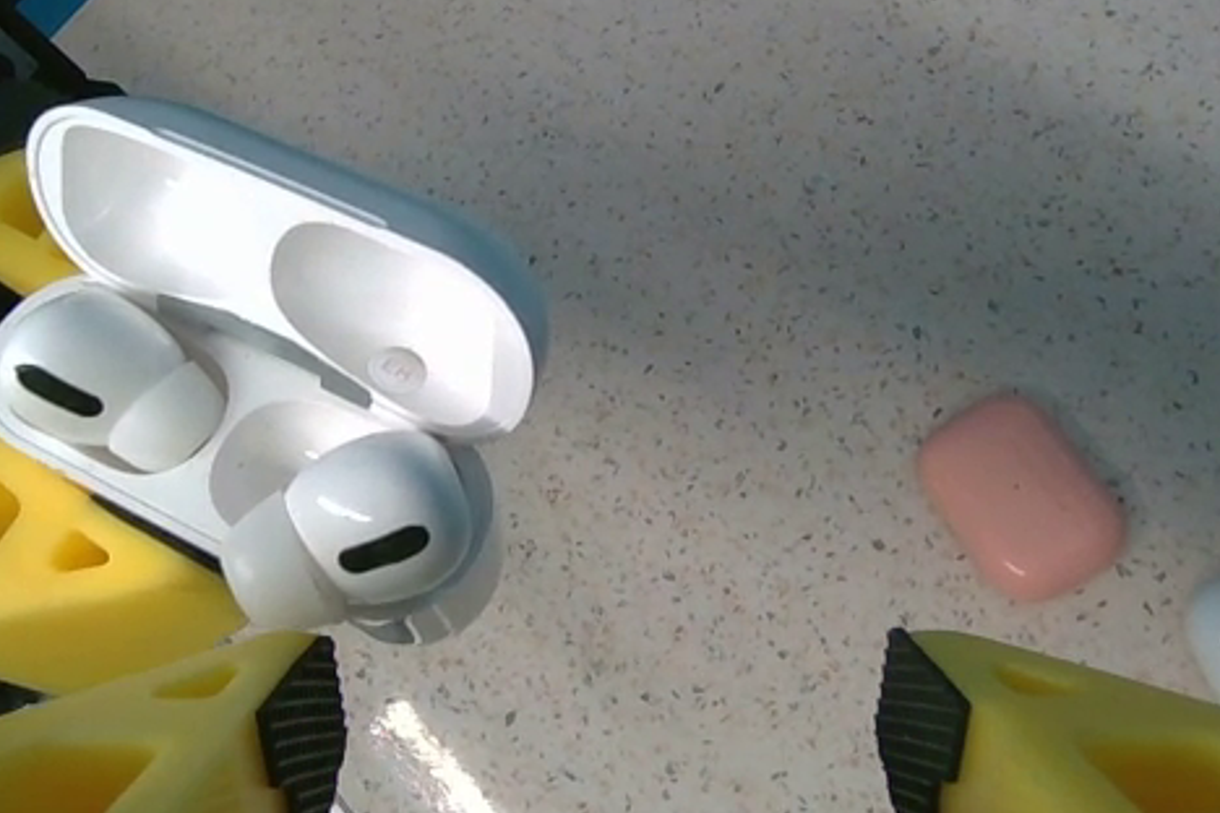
> is the closed salmon case at (1020,496) over 0.1 m wide
Answer yes or no.
no
> What's the z-distance of the closed salmon case at (1020,496) from the camera in metres? Just the number.
0.299
